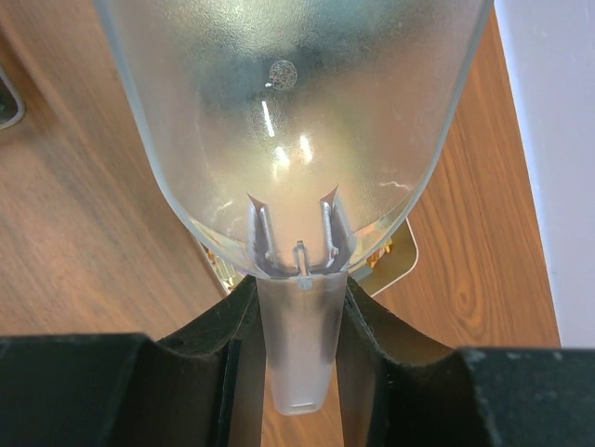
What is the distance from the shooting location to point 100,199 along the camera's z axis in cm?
30.8

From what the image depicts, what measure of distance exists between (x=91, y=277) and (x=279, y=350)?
266mm

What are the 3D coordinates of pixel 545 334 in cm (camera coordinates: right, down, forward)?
(36.7, 16.1, 55.3)

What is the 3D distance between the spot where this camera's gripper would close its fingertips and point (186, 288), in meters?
0.228

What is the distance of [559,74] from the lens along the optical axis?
40.4 cm

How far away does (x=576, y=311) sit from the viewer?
52.4 cm

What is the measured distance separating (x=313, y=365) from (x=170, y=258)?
0.252 metres

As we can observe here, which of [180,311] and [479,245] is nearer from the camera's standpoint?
[180,311]

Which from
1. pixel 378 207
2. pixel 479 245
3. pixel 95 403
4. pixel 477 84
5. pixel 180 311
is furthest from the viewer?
pixel 479 245

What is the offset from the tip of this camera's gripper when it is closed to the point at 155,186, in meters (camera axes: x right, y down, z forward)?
(-0.130, -0.056, 0.173)

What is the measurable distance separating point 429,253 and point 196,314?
0.277m

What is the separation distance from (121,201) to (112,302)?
0.296 ft

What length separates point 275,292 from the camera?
0.103 m

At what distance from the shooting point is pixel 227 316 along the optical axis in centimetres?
9.3

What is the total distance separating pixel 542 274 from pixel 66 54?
62.1cm

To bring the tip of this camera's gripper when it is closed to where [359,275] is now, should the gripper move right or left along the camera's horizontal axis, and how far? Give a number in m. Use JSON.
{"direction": "right", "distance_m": 0.061}

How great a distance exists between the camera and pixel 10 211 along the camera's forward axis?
0.286 meters

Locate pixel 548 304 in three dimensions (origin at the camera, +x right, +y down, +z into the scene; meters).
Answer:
(0.366, 0.112, 0.544)

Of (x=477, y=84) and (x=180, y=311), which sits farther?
(x=477, y=84)

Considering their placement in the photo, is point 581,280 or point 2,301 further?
point 581,280

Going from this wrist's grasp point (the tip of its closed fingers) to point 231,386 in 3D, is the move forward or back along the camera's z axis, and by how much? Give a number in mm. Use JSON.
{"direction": "back", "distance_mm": 83}

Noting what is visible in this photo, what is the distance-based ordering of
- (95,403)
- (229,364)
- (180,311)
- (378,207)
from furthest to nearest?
(180,311) > (378,207) > (229,364) > (95,403)

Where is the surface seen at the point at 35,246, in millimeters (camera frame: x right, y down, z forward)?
(-220, 14, 295)

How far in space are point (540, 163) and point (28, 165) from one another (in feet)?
1.834

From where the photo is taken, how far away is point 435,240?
0.446 meters

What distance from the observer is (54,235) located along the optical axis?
0.981 feet

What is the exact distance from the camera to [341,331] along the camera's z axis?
11.0 cm
